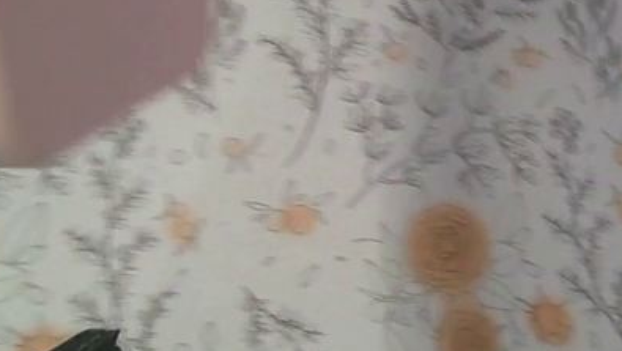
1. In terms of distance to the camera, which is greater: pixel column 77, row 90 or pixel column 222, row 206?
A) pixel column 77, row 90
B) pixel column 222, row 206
B) pixel column 222, row 206
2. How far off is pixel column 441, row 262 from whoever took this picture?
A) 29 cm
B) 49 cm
A) 29 cm
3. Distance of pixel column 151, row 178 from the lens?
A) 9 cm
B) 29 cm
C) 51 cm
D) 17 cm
B) 29 cm
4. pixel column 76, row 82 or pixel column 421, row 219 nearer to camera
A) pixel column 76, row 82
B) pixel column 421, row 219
A) pixel column 76, row 82
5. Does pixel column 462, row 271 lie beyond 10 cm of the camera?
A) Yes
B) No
A) Yes
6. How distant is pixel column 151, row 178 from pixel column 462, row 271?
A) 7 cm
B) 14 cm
B) 14 cm
